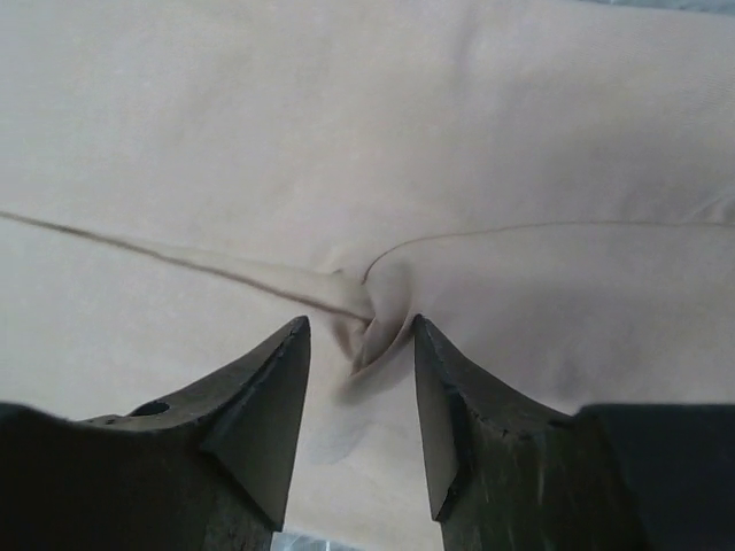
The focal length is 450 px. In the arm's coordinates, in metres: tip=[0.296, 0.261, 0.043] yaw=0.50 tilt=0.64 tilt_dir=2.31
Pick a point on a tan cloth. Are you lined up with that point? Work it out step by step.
Tan cloth: pixel (503, 169)
Where the gripper would land if lowered vertically: (377, 299)
Error right in the image ≈ 0.045 m
Error up in the image ≈ 0.051 m
Image right, in the arm's axes = (cos(yaw), sin(yaw)) = (cos(0.50), sin(0.50)) = (0.878, 0.479)
Image up, in the arm's axes = (-sin(yaw), cos(yaw)) = (-0.479, 0.878)
Move = error right × image right + error up × image up = 0.045 × (0.878, 0.479) + 0.051 × (-0.479, 0.878) = (0.015, 0.066) m
New position = tip + move = (0.296, 0.261) + (0.015, 0.066) = (0.311, 0.327) m
Length of the move = √(0.015² + 0.066²) = 0.068 m
Lined up (within 0.02 m)? 0.068 ≥ 0.02, so no
